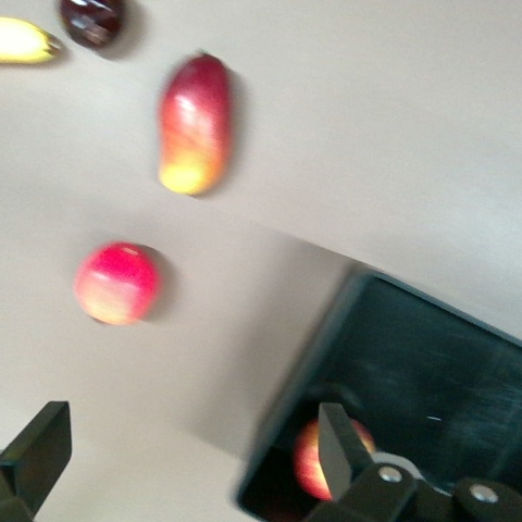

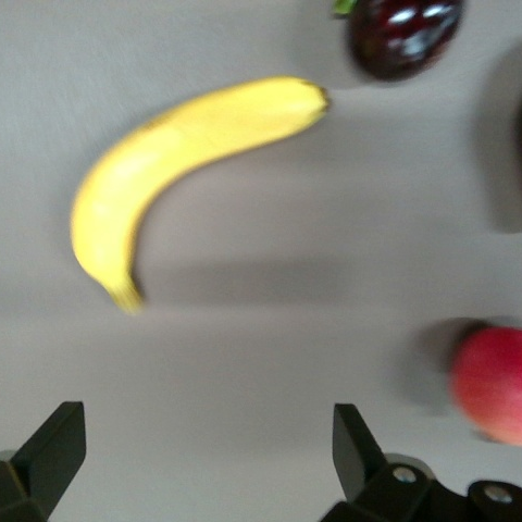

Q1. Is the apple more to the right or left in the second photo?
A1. right

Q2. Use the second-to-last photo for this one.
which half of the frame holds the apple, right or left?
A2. left

